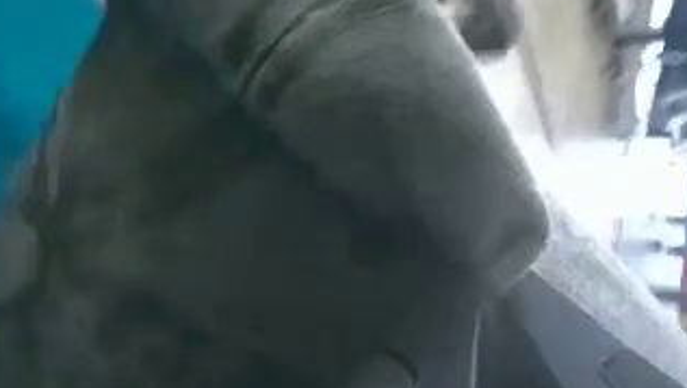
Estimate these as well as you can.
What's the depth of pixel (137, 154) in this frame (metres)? 0.118 metres.
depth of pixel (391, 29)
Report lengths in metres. 0.098 metres.
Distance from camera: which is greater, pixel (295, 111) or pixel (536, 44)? Pixel (536, 44).
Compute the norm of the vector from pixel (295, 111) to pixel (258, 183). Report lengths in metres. 0.017 metres.
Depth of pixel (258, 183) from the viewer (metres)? 0.114 metres.
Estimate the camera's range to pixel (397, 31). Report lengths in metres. 0.098 metres.
